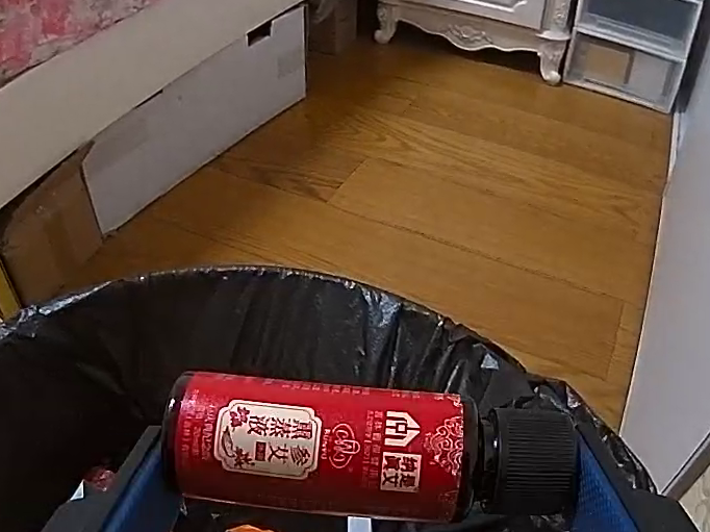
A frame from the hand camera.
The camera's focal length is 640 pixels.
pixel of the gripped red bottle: (329, 444)
